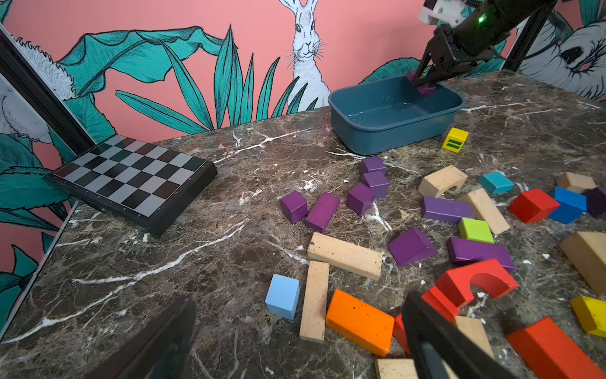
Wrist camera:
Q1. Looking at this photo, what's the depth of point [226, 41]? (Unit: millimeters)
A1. I'd estimate 449mm.

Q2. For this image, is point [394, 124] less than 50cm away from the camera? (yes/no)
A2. yes

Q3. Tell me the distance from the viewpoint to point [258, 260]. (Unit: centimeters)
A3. 28.0cm, roughly.

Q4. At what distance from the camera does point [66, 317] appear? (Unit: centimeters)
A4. The depth is 24.6cm.

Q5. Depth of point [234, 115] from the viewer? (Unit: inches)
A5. It's 21.4in away.

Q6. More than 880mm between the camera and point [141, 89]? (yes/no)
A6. no

